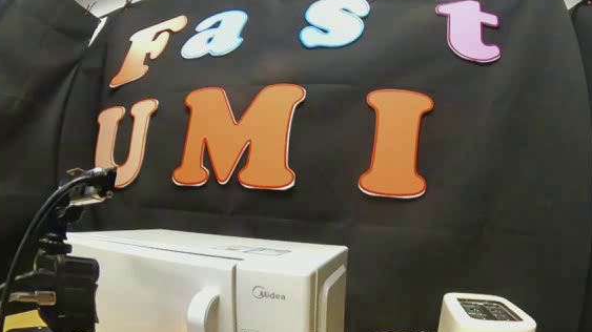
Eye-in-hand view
Input: The spot at pixel 413,132 is less than 100 cm from camera, true? (Y/N)
Output: Y.
Input: Estimate depth: the spot at pixel 145,102. No need to be exact.
Output: It's about 99 cm away.
Input: What's the camera's distance to the spot at pixel 143,250? No need to be exact.
Output: Close to 35 cm.
Input: Is the camera closer to the spot at pixel 389,80 than to the spot at pixel 268,36? (Y/N)
Output: Y.
Input: What's the z-distance of the spot at pixel 361,124 from the camera? No need to be exact.
Output: The spot at pixel 361,124 sits about 80 cm away.
